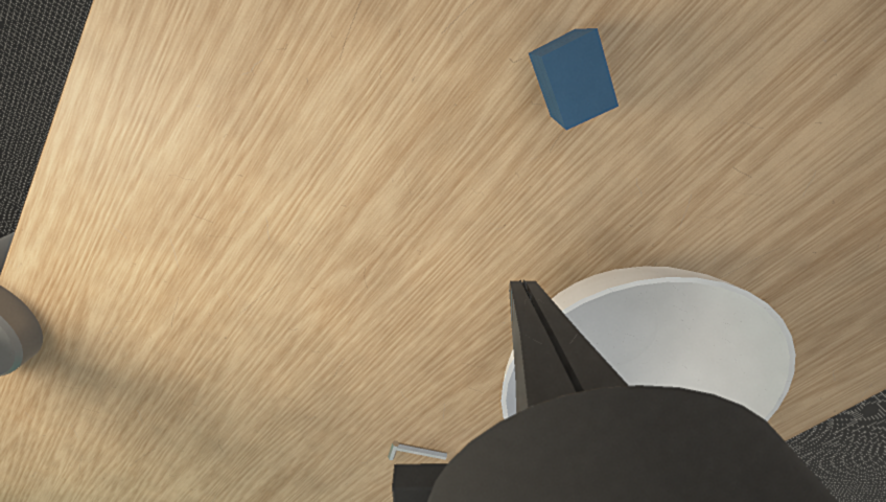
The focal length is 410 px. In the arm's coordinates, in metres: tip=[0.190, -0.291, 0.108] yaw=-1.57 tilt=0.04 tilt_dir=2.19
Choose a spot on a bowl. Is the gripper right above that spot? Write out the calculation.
Bowl: pixel (680, 335)
Where the gripper would land: (497, 195)
Gap right in the image ≈ 0.138 m
Gap up in the image ≈ -0.103 m
Image right, in the arm's axes = (cos(yaw), sin(yaw)) = (cos(-1.57), sin(-1.57)) = (0.001, -1.000)
Image up, in the arm's axes = (-sin(yaw), cos(yaw)) = (1.000, 0.001)
Move = gap right * image right + gap up * image up = 0.138 * (0.001, -1.000) + (-0.103) * (1.000, 0.001) = (-0.103, -0.138) m
New position = tip + move = (0.190, -0.291) + (-0.103, -0.138) = (0.087, -0.429) m
Distance to move = sqrt((-0.103)^2 + (-0.138)^2) = 0.172 m
Lined up (within 0.02 m)? 0.172 >= 0.02, so no
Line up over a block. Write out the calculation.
Block: pixel (575, 77)
Where the gripper would land: (497, 195)
Gap right in the image ≈ 0.028 m
Gap up in the image ≈ 0.072 m
Image right, in the arm's axes = (cos(yaw), sin(yaw)) = (cos(-1.57), sin(-1.57)) = (0.001, -1.000)
Image up, in the arm's axes = (-sin(yaw), cos(yaw)) = (1.000, 0.001)
Move = gap right * image right + gap up * image up = 0.028 * (0.001, -1.000) + 0.072 * (1.000, 0.001) = (0.072, -0.028) m
New position = tip + move = (0.190, -0.291) + (0.072, -0.028) = (0.262, -0.319) m
Distance to move = sqrt(0.072^2 + (-0.028)^2) = 0.077 m
Lined up to begin with (within 0.02 m)? 0.077 >= 0.02, so no
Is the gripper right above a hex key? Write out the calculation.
Hex key: pixel (415, 451)
Where the gripper would land: (497, 195)
Gap right in the image ≈ -0.060 m
Gap up in the image ≈ -0.244 m
Image right, in the arm's axes = (cos(yaw), sin(yaw)) = (cos(-1.57), sin(-1.57)) = (0.001, -1.000)
Image up, in the arm's axes = (-sin(yaw), cos(yaw)) = (1.000, 0.001)
Move = gap right * image right + gap up * image up = -0.060 * (0.001, -1.000) + (-0.244) * (1.000, 0.001) = (-0.244, 0.060) m
New position = tip + move = (0.190, -0.291) + (-0.244, 0.060) = (-0.054, -0.231) m
Distance to move = sqrt((-0.244)^2 + 0.060^2) = 0.251 m
Lined up (within 0.02 m)? 0.251 >= 0.02, so no
